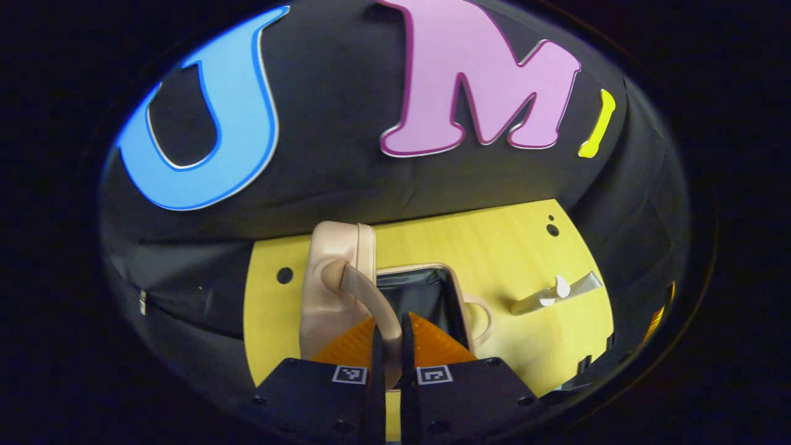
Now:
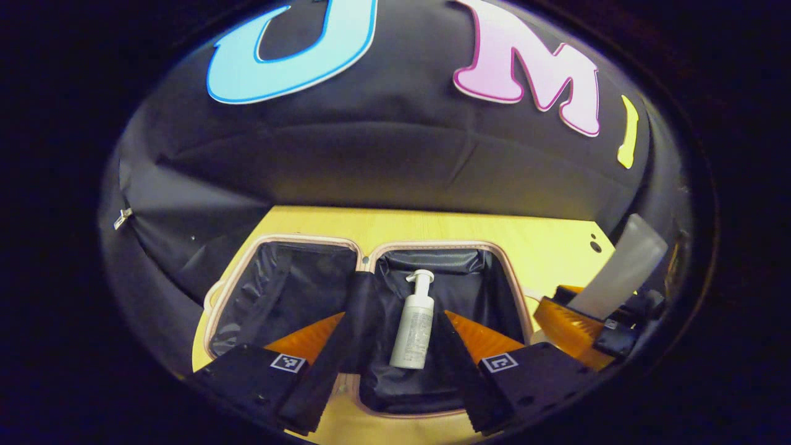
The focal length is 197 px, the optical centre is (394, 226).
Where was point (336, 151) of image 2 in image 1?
[292, 213]
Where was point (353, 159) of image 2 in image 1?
[309, 215]
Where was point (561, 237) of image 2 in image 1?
[517, 227]
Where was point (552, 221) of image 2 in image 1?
[508, 211]
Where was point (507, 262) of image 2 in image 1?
[455, 277]
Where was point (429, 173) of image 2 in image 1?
[378, 210]
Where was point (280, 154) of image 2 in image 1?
[246, 222]
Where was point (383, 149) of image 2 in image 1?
[332, 206]
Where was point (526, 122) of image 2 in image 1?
[468, 157]
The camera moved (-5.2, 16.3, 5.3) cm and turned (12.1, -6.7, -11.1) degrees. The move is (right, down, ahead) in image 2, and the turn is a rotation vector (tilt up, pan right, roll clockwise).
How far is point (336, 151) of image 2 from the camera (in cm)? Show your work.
Same point in image 1: (292, 213)
Lens distortion: too large to triangulate
Estimated depth ~ 31.4 cm
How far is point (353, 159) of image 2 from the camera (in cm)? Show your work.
Same point in image 1: (309, 215)
Lens distortion: too large to triangulate
Estimated depth ~ 33.2 cm
